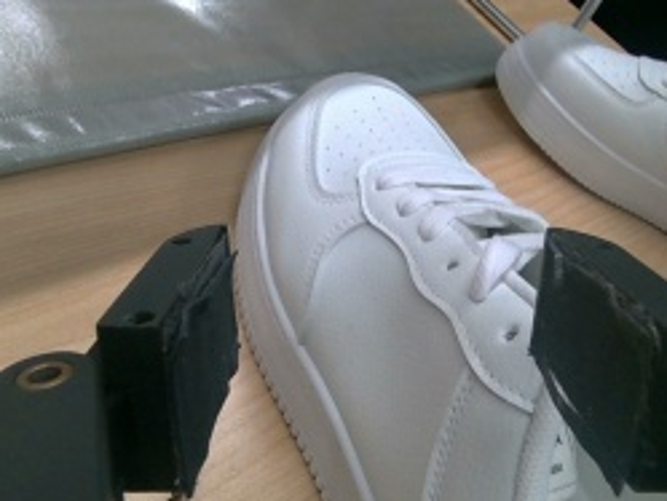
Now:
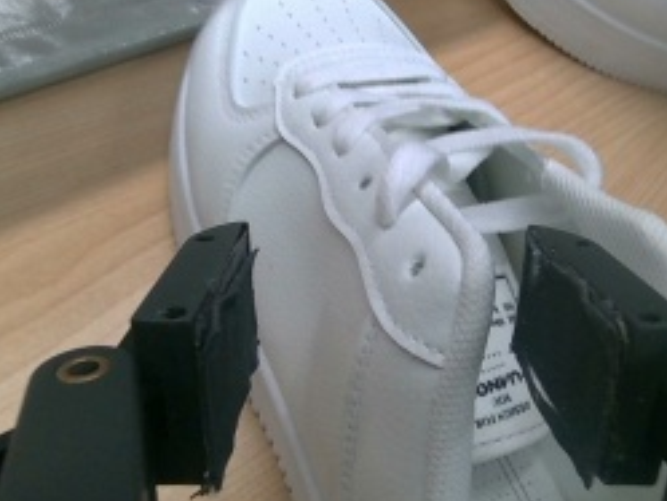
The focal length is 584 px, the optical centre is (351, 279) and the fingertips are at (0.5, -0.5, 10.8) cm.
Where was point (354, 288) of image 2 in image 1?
[448, 348]
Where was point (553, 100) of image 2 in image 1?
[551, 214]
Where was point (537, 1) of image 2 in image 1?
[546, 127]
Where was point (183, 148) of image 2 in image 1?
[261, 219]
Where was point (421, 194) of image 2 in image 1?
[507, 279]
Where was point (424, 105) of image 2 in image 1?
[487, 209]
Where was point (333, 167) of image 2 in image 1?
[419, 250]
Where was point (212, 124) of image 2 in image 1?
[299, 203]
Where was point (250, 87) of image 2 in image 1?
[333, 176]
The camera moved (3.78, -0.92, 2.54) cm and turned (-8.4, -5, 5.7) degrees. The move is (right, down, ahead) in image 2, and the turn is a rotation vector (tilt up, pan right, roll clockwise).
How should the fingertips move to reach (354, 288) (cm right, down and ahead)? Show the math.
Match in image 1: (448, 348)
Lens distortion: small
Corrected for the turn = (448, 348) rotated by (8.4, 5, -5.7) degrees = (503, 250)
Disparity in x = 503 − 354 = 149 px
Pixels from centre = 503 − 351 = 152 px
Depth = (focal length × move right − pixels from centre × move ahead) ÷ disparity = (584 × 3.78 − 152 × 2.54) ÷ 149 = (2207.52 − 386.08) ÷ 149 = 1821.44 ÷ 149 = 12.2 cm
Right of the camera = (x − centre x) × depth ÷ focal length = (354 − 351) × 12.2 ÷ 584 = 0.1 cm
Down from the camera = (y − centre y) × depth ÷ focal length = (288 − 279) × 12.2 ÷ 584 = 0.2 cm
Offset = (right, down, depth) − fingertips = (0.1, 0.2, 12.2) − (0.5, -0.5, 10.8) = (-0.4, 0.7, 1.4) cm
Would the fingertips close on that exact spot? maybe
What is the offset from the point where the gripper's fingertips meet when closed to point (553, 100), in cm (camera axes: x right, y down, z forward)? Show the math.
Match in image 1: (551, 214)
Lens distortion: small
Corrected for the turn = (551, 214) rotated by (8.4, 5, -5.7) degrees = (605, 98)
Disparity in x = 605 − 553 = 52 px
Pixels from centre = 605 − 351 = 254 px
Depth = (focal length × move right − pixels from centre × move ahead) ÷ disparity = (584 × 3.78 − 254 × 2.54) ÷ 52 = (2207.52 − 645.16) ÷ 52 = 1562.36 ÷ 52 = 30.0 cm
Right of the camera = (x − centre x) × depth ÷ focal length = (553 − 351) × 30.0 ÷ 584 = 10.4 cm
Down from the camera = (y − centre y) × depth ÷ focal length = (100 − 279) × 30.0 ÷ 584 = -9.2 cm
Offset = (right, down, depth) − fingertips = (10.4, -9.2, 30.0) − (0.5, -0.5, 10.8) = (9.9, -8.7, 19.2) cm
Would the fingertips close on that exact spot? no
